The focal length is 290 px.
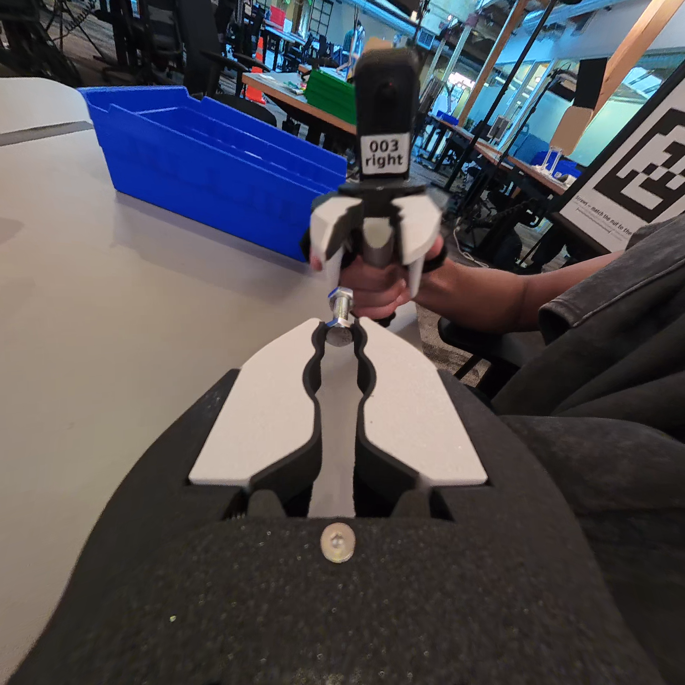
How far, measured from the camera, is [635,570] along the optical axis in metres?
0.198

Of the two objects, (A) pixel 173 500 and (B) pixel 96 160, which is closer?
(A) pixel 173 500

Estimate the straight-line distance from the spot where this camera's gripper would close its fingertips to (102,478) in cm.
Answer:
17.4

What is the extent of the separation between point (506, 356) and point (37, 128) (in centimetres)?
79.3

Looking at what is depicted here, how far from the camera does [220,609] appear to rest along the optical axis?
0.042m

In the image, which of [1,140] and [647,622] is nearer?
[647,622]

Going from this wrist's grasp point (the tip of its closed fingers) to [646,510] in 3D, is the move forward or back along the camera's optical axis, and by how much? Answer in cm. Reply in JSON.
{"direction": "forward", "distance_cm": 5.3}

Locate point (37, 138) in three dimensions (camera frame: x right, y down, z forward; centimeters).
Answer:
(-42.4, -28.4, 40.0)

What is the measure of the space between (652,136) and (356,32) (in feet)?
18.099

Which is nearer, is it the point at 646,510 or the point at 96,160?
the point at 646,510

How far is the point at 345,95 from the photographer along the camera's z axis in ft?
4.509

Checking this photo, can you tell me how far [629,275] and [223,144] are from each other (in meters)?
0.603

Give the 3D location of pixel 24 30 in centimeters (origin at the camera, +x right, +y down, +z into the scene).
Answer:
(-224.2, -219.9, 202.4)

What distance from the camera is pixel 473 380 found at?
1549mm

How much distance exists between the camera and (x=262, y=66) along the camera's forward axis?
1.961 meters

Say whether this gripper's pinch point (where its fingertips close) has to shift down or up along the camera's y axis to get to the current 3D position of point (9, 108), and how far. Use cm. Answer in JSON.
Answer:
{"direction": "up", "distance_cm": 33.8}

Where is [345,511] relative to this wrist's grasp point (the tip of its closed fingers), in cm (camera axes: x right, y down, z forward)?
(0.3, 13.2, 6.4)

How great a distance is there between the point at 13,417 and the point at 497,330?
530 mm

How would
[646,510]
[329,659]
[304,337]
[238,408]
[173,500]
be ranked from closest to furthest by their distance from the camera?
[329,659]
[173,500]
[238,408]
[304,337]
[646,510]

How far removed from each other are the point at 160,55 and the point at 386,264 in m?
3.798

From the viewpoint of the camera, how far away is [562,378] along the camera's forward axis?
32.8 centimetres

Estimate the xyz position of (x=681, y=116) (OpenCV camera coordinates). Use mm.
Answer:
(610, -407, 517)

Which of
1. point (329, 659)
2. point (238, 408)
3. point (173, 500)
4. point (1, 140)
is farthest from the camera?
point (1, 140)

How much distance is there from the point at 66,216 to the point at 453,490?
0.449 meters

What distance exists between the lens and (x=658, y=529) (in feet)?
0.637

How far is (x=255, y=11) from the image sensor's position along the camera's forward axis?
13.211ft

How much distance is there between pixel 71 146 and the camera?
0.417m
